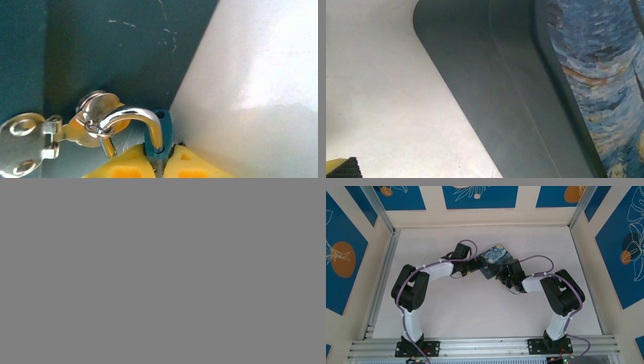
Distance from the claw tips to the tin located at (626,29) is estimated at 5.5 centimeters.
